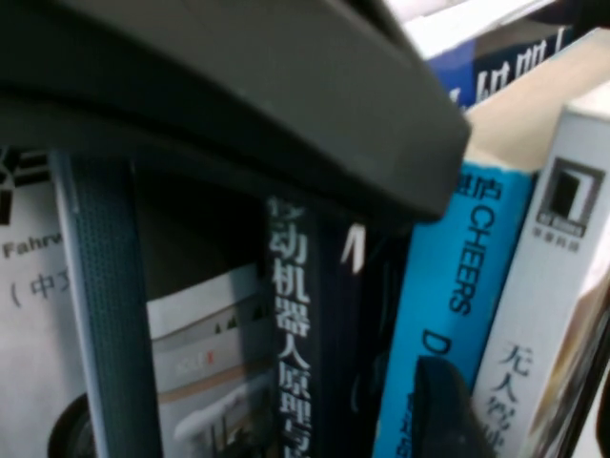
| the white-spined book depth value (inches) | 3.8 |
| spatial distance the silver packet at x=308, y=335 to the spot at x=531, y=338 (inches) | No silver packet visible |
| the spot at x=355, y=288 camera distance (inches) | 4.6 |
| the spot at x=311, y=139 observed depth (inches) | 2.4 |
